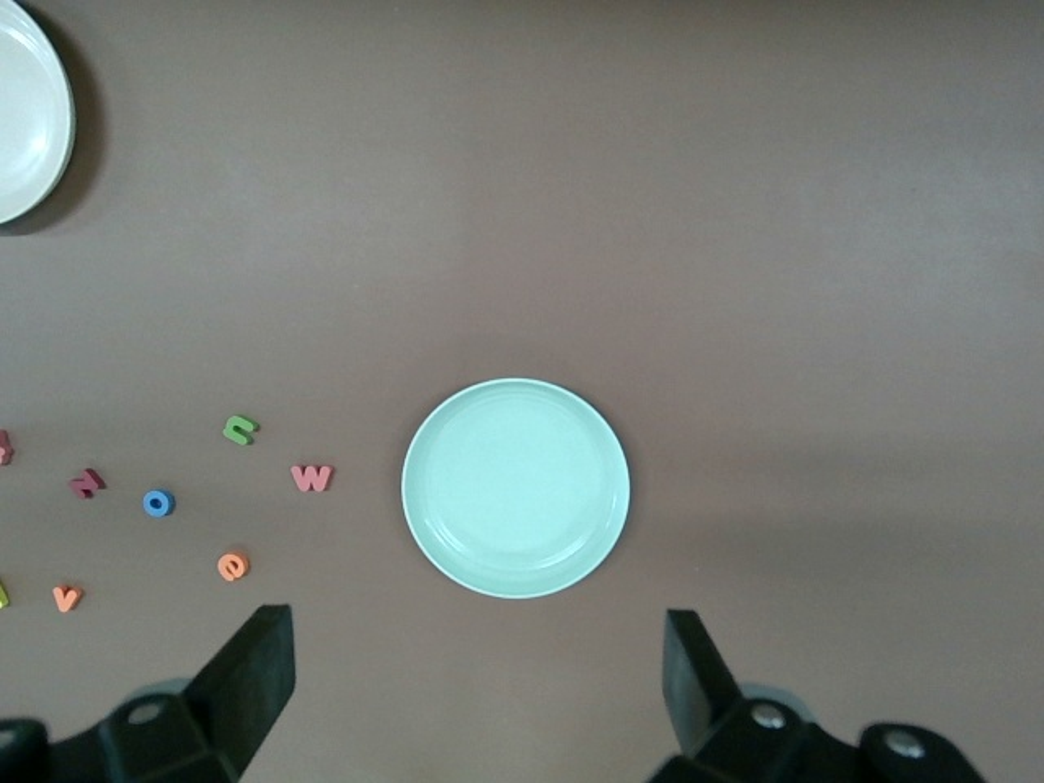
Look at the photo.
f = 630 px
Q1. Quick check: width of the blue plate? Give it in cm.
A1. 20 centimeters

